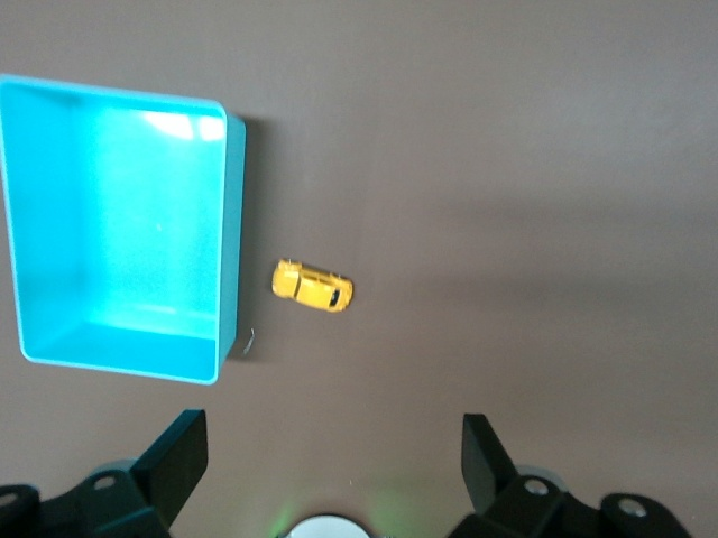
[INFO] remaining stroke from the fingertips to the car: 39.2 centimeters
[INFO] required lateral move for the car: Left
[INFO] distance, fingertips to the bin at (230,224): 39.0 centimeters
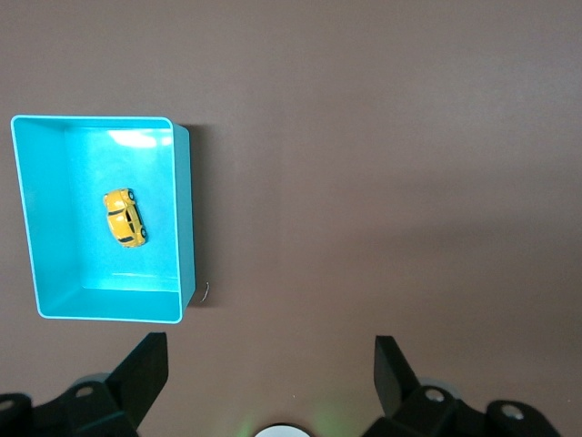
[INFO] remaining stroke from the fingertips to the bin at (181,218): 39.3 centimeters
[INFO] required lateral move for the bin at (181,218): Left
